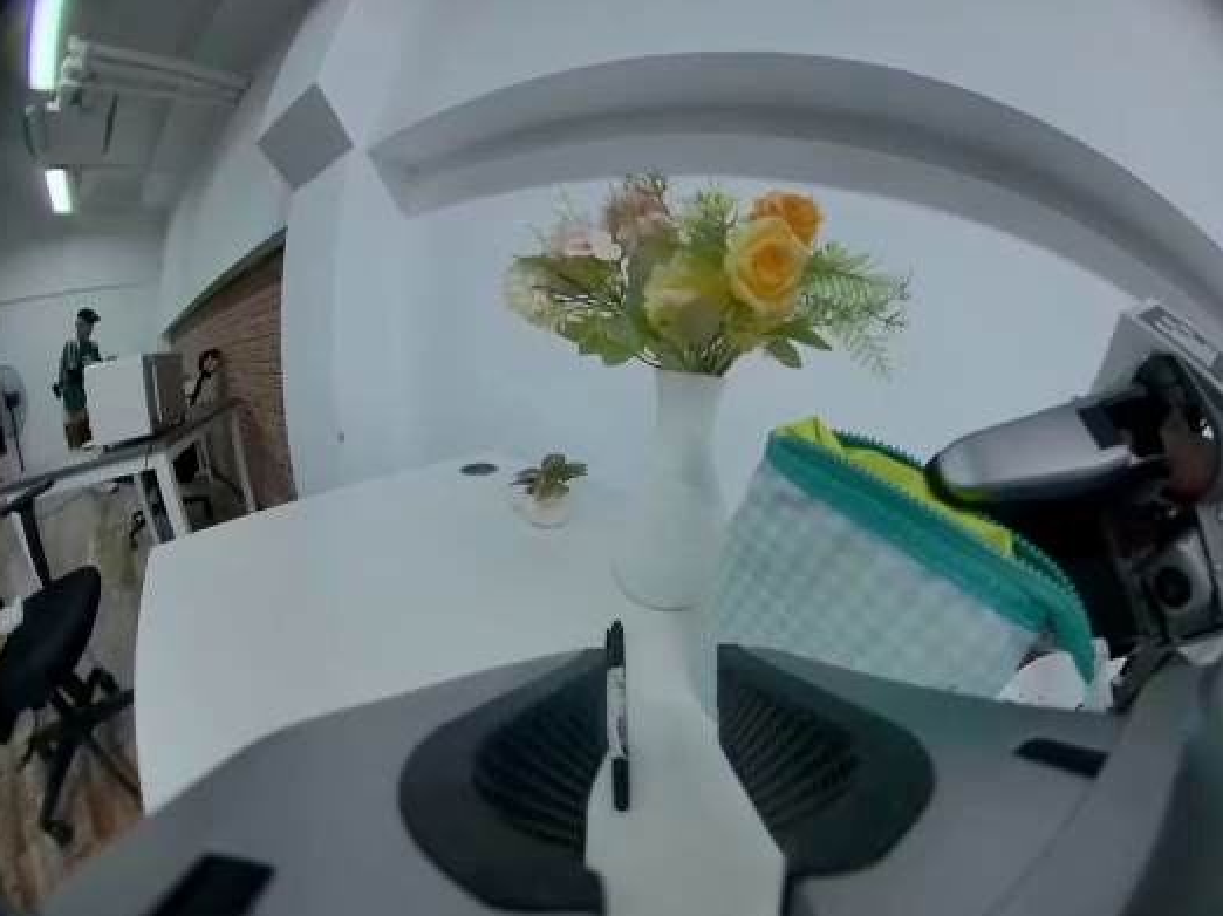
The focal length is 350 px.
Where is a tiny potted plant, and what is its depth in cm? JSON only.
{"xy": [547, 483], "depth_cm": 40.0}
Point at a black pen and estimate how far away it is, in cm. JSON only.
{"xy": [612, 633], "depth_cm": 25.9}
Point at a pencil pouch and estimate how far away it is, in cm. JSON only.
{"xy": [846, 568], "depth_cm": 11.5}
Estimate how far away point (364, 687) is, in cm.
17.3
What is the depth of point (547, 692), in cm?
7.2
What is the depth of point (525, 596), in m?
0.296
